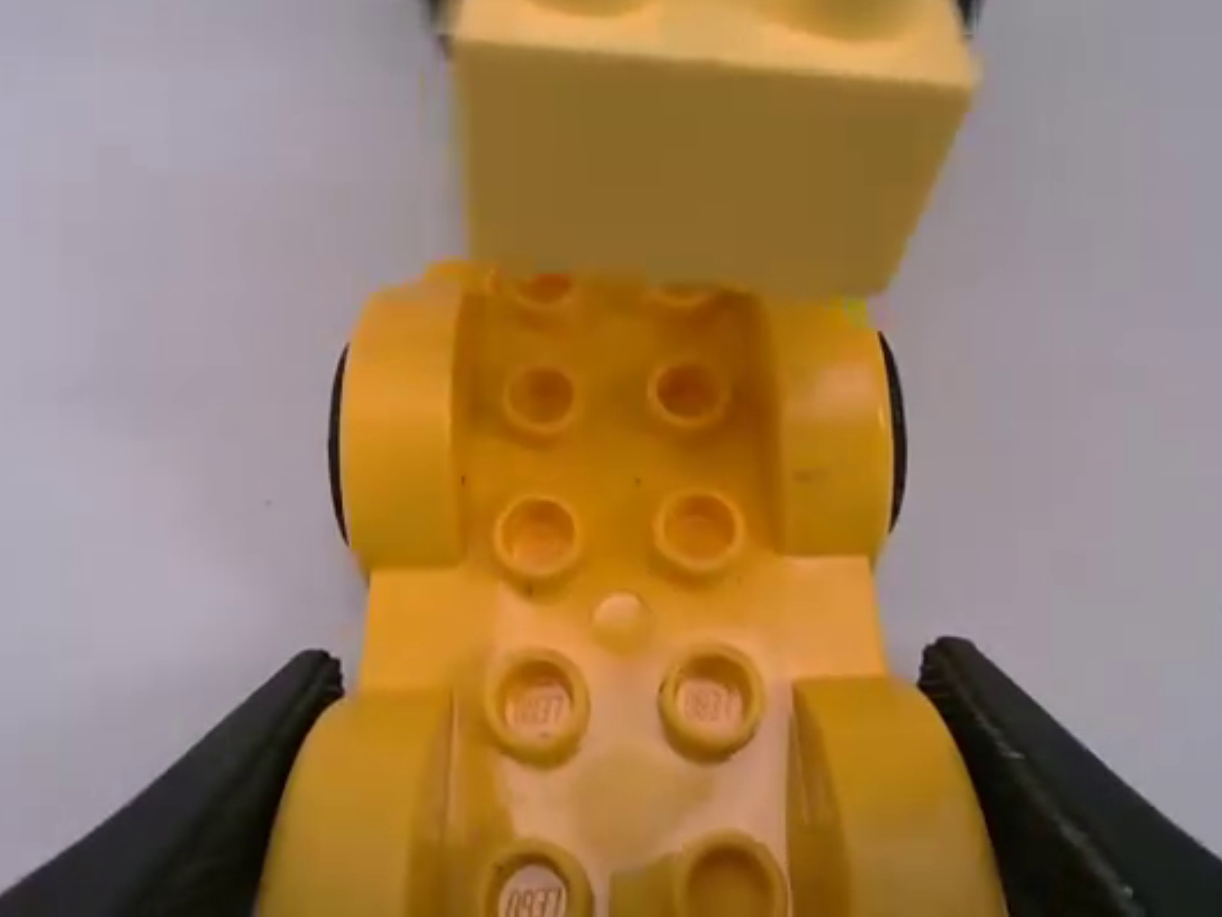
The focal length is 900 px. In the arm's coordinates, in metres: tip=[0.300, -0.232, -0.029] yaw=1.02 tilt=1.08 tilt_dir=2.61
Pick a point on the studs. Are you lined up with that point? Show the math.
Studs: at (690, 396)
Spot straight below the gripper: (633, 699)
Error right in the image ≈ 0.008 m
Error up in the image ≈ 0.029 m
Image right, in the arm's axes = (cos(yaw), sin(yaw)) = (cos(1.02), sin(1.02)) = (0.523, 0.852)
Image up, in the arm's axes = (-sin(yaw), cos(yaw)) = (-0.852, 0.523)
Move = error right · image right + error up · image up = 0.008 · (0.523, 0.852) + 0.029 · (-0.852, 0.523) = (-0.021, 0.022) m
Goal = tip + move = (0.300, -0.232) + (-0.021, 0.022) = (0.279, -0.210) m
Length of the move = √((-0.021)² + 0.022²) = 0.030 m
Lined up (within 0.02 m)? 0.030 ≥ 0.02, so no
